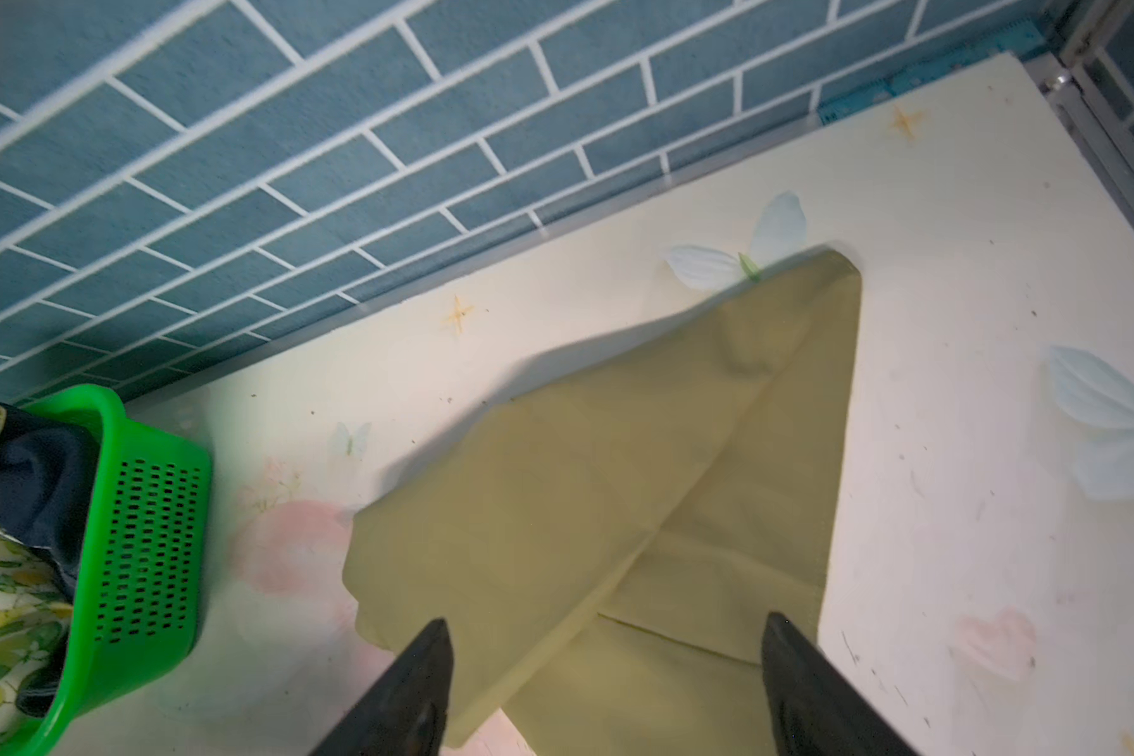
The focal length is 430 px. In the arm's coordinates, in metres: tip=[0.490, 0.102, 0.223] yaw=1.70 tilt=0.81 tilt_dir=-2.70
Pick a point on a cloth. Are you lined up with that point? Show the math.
Cloth: pixel (605, 538)
Going straight down, the gripper lands at: (692, 564)
Error right in the picture ≈ -0.054 m
Error up in the picture ≈ 0.014 m
Picture right, in the arm's axes = (cos(yaw), sin(yaw)) = (cos(1.70), sin(1.70)) = (-0.129, 0.992)
Picture up, in the arm's axes = (-sin(yaw), cos(yaw)) = (-0.992, -0.129)
Move = error right × picture right + error up × picture up = -0.054 × (-0.129, 0.992) + 0.014 × (-0.992, -0.129) = (-0.007, -0.055) m
Target = tip + move = (0.490, 0.102) + (-0.007, -0.055) = (0.483, 0.047) m
Distance to move = √((-0.007)² + (-0.055)²) = 0.055 m
Lined up (within 0.02 m)? 0.055 ≥ 0.02, so no
